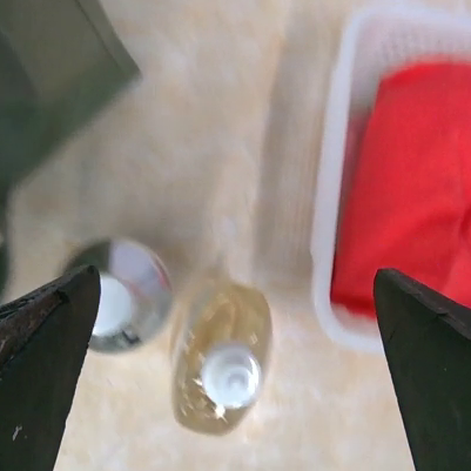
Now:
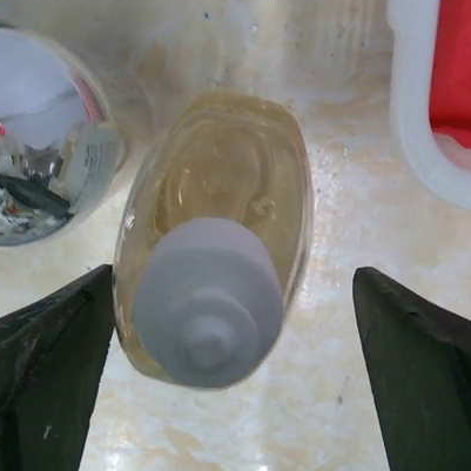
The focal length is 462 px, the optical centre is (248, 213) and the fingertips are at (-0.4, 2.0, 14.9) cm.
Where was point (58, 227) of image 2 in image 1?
[125, 348]
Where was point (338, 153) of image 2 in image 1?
[284, 316]
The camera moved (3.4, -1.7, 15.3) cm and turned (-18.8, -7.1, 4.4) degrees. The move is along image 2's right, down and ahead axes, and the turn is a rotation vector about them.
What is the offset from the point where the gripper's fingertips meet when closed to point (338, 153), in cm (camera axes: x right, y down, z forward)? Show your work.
Same point in image 1: (284, 316)
Lens distortion: small
With the camera's turn undone = (284, 316) rotated by (18.8, 7.1, -4.4) degrees = (344, 158)
Disparity in x = 344 - 338 = 6 px, too small to triangulate
Depth ≈ 26.4 cm
Right of the camera = (x - centre x) · depth / focal length = (338 - 248) · 26.4 / 462 = 5.1 cm
Down from the camera = (y - centre y) · depth / focal length = (153 - 213) · 26.4 / 462 = -3.4 cm
From the fingertips = (right, down, depth) - fingertips = (5.1, -3.4, 26.4) - (-0.4, 2.0, 14.9) = (5.5, -5.4, 11.5) cm
Would closing now pinch that exact spot? no
